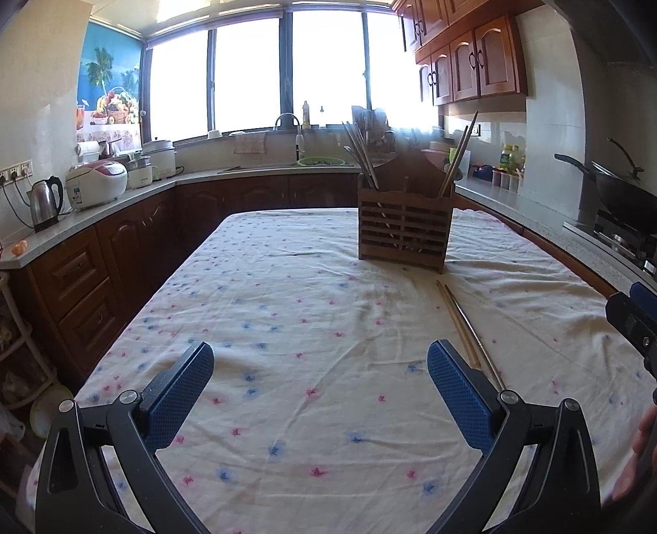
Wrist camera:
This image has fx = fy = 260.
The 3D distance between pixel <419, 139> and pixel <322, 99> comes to 0.8 metres.
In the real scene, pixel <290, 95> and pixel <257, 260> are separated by 1.9 metres, point to point.
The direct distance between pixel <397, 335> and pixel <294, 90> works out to 2.1 metres.
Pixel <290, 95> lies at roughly 1.8 metres from the camera.
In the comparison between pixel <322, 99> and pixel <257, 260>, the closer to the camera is pixel <257, 260>.
